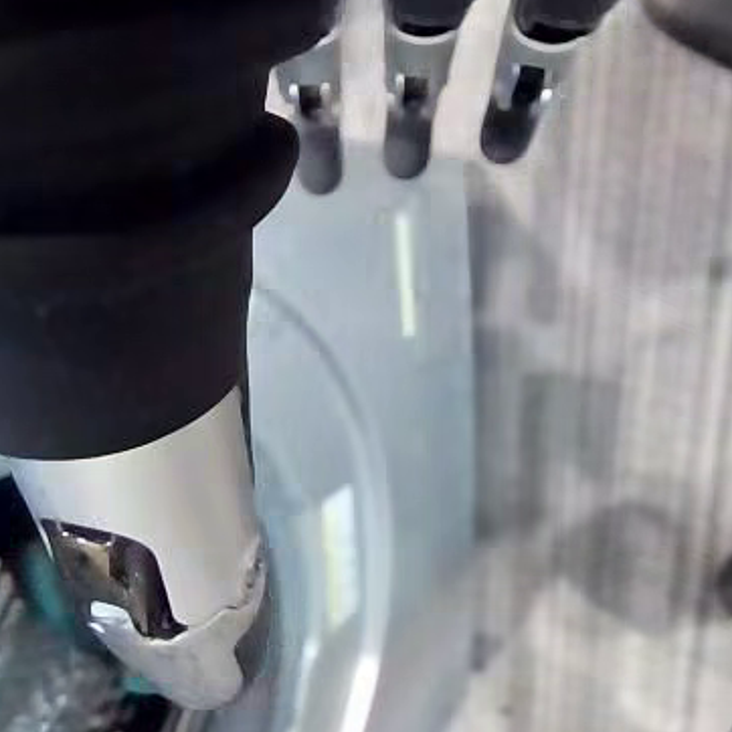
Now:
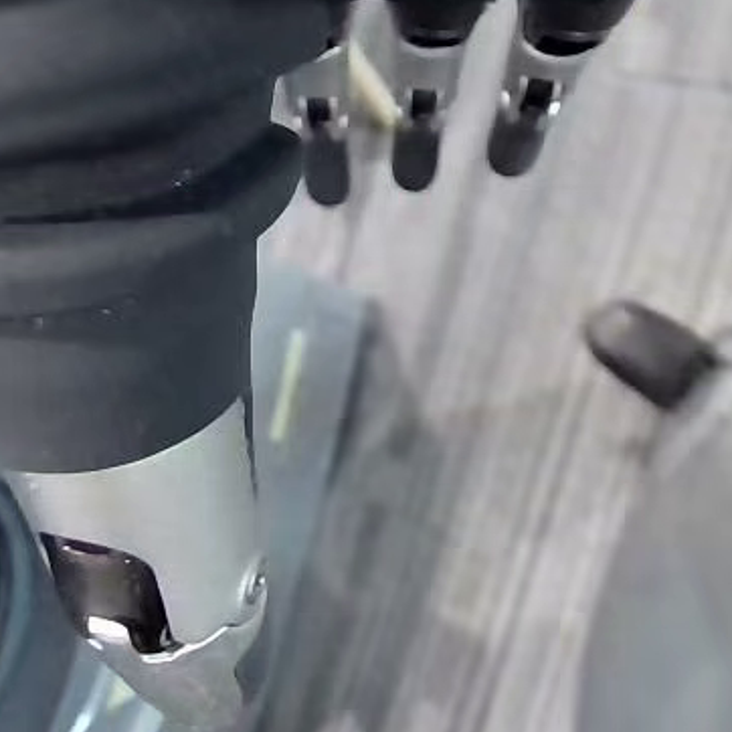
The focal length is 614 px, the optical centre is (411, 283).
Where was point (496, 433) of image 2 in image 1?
[597, 250]
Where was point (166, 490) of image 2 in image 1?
on the gripper
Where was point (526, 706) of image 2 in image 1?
[700, 506]
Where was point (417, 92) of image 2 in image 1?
on the gripper
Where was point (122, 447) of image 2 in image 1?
on the gripper
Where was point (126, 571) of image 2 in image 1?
on the gripper
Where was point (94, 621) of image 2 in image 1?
on the gripper
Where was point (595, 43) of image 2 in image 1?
on the gripper
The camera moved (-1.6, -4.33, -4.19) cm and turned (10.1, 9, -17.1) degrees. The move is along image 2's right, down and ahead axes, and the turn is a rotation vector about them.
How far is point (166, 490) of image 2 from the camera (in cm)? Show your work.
In image 1: it moves with the camera, so can't triangulate
Depth ≈ 7.3 cm
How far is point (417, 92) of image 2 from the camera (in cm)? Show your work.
In image 1: it moves with the camera, so can't triangulate
Depth ≈ 15.0 cm
